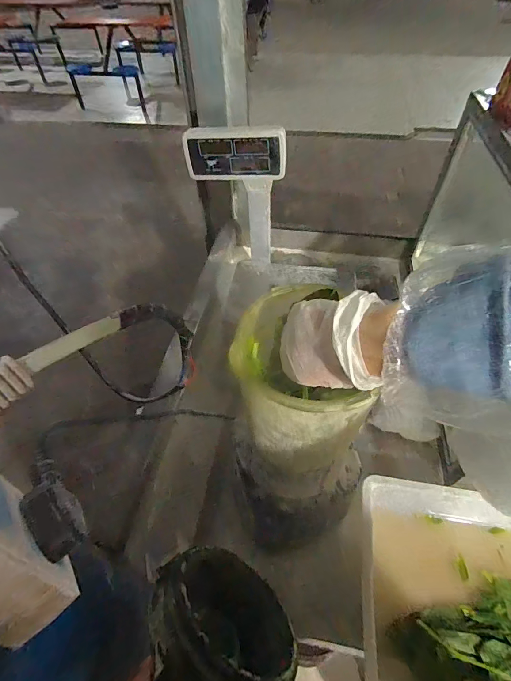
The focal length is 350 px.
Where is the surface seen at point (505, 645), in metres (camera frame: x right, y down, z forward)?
(0.344, 0.421, 0.477)

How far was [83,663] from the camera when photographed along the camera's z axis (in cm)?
24.6

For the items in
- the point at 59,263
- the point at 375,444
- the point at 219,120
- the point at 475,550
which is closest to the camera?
the point at 475,550

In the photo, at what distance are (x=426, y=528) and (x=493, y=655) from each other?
16.5 centimetres

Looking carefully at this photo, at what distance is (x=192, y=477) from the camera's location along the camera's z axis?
68.6 cm

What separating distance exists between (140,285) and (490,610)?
217.9 centimetres

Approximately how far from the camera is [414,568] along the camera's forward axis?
0.557 metres

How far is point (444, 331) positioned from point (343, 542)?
49.2 cm

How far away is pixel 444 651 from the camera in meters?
0.474

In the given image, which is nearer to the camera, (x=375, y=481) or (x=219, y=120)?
(x=375, y=481)

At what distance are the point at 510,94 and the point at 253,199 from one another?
516mm

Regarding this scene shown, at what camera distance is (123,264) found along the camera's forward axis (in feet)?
7.902

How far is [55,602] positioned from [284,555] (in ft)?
1.687

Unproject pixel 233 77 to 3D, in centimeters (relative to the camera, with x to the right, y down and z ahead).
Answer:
(-5.9, -69.0, 90.8)

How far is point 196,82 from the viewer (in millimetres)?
905

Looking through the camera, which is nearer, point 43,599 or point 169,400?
point 43,599

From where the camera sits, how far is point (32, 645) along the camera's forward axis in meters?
0.188

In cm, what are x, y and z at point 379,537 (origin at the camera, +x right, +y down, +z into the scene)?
(20.8, 33.0, 57.8)

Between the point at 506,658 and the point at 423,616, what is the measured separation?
4.11 inches

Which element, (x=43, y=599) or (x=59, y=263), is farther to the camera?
(x=59, y=263)

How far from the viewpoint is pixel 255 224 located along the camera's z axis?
86.6 cm

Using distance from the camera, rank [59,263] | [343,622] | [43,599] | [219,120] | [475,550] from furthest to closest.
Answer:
[59,263]
[219,120]
[475,550]
[343,622]
[43,599]

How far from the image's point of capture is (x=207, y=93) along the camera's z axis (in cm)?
92.5
